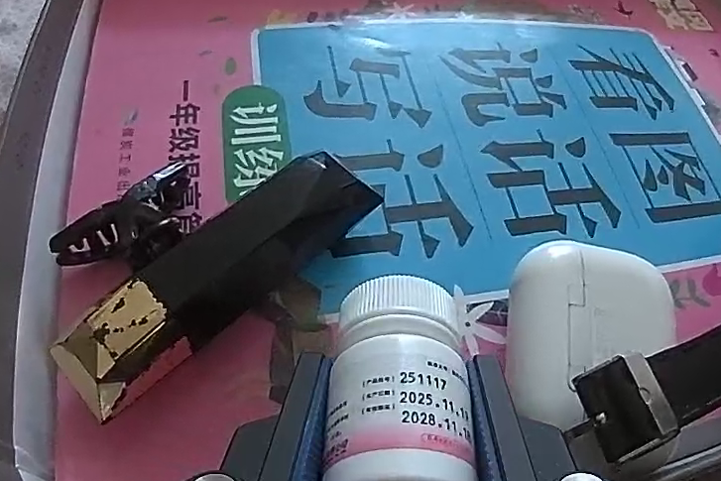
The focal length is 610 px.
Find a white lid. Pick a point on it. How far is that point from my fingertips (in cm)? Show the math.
Where the fingertips would meet: pixel (403, 373), depth ≈ 13.1 cm
White lid: pixel (384, 305), depth ≈ 11.7 cm
Forward = object depth - fingertip depth = 11.7 - 13.1 = -1.4 cm
Right of the fingertips ≈ -0.4 cm
Down from the fingertips ≈ -1.7 cm
Distance = √(forward² + right² + down²) = √((-1.4)² + (-0.4)² + (-1.7)²) = 2.2 cm
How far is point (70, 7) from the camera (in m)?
0.173
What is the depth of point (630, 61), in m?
0.231
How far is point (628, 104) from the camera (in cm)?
21.4
